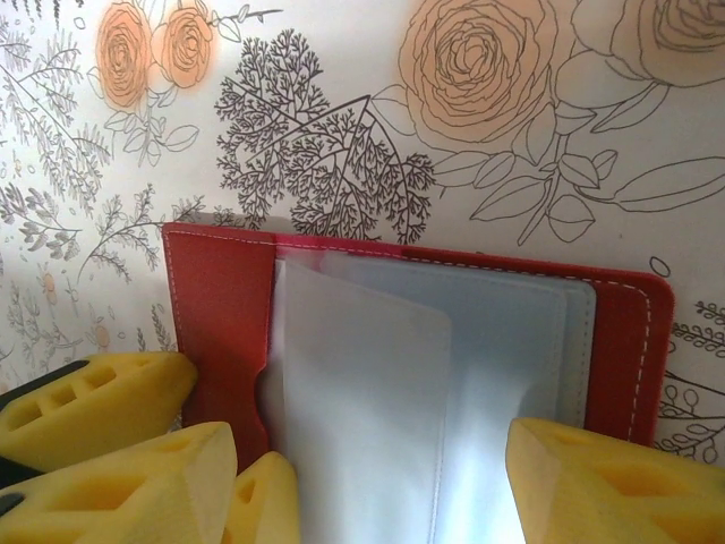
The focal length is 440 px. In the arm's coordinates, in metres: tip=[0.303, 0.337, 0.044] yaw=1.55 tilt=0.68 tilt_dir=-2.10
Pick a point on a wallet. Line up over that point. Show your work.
Wallet: at (383, 363)
Where the gripper would land: (424, 401)
Error right in the picture ≈ -0.012 m
Error up in the picture ≈ 0.008 m
Picture right, in the arm's axes = (cos(yaw), sin(yaw)) = (cos(1.55), sin(1.55)) = (0.021, 1.000)
Picture up, in the arm's axes = (-sin(yaw), cos(yaw)) = (-1.000, 0.021)
Move = error right · picture right + error up · picture up = -0.012 · (0.021, 1.000) + 0.008 · (-1.000, 0.021) = (-0.008, -0.012) m
New position = tip + move = (0.303, 0.337) + (-0.008, -0.012) = (0.295, 0.325) m
Distance to move = √((-0.008)² + (-0.012)²) = 0.014 m
Lined up before the move (within 0.02 m)? 0.014 < 0.02, so yes
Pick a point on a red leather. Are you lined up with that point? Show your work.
Red leather: at (220, 266)
Where the gripper would land: (424, 401)
Error right in the picture ≈ -0.080 m
Error up in the picture ≈ 0.030 m
Picture right, in the arm's axes = (cos(yaw), sin(yaw)) = (cos(1.55), sin(1.55)) = (0.021, 1.000)
Picture up, in the arm's axes = (-sin(yaw), cos(yaw)) = (-1.000, 0.021)
Move = error right · picture right + error up · picture up = -0.080 · (0.021, 1.000) + 0.030 · (-1.000, 0.021) = (-0.032, -0.079) m
New position = tip + move = (0.303, 0.337) + (-0.032, -0.079) = (0.271, 0.258) m
Distance to move = √((-0.032)² + (-0.079)²) = 0.085 m
Lined up (within 0.02 m)? 0.085 ≥ 0.02, so no
